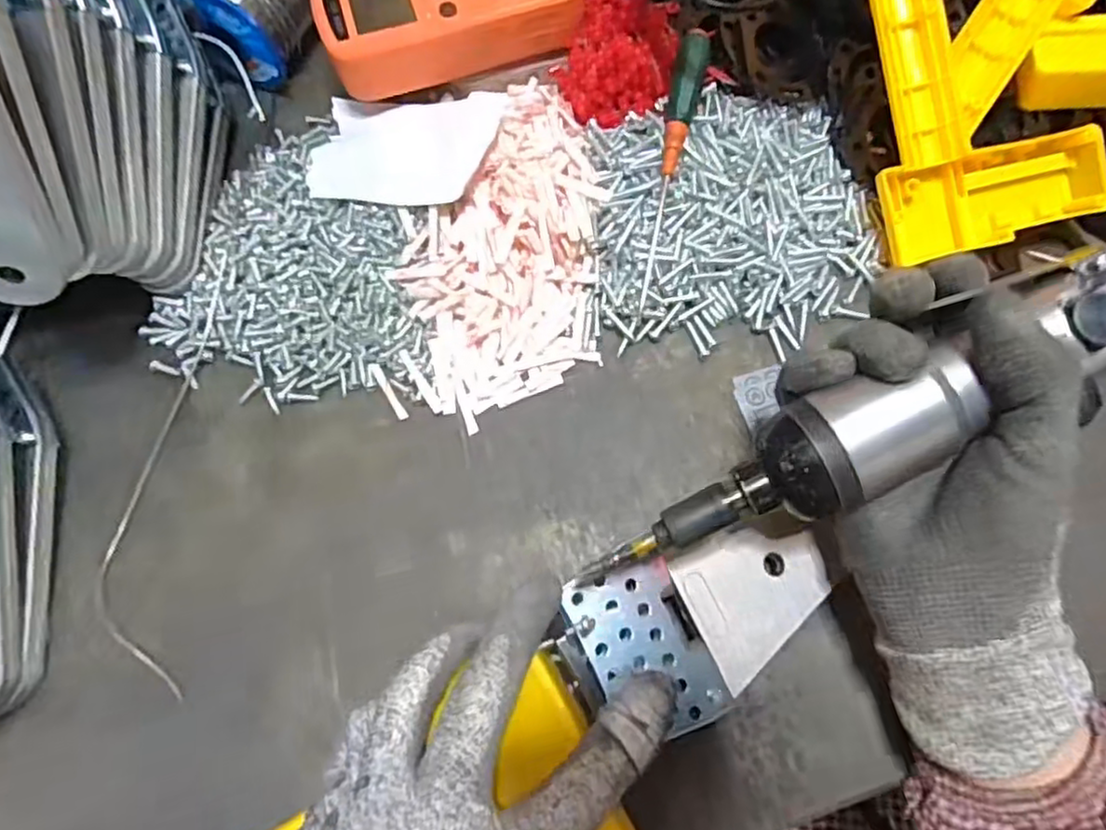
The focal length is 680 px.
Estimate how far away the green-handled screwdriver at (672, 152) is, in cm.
33.4
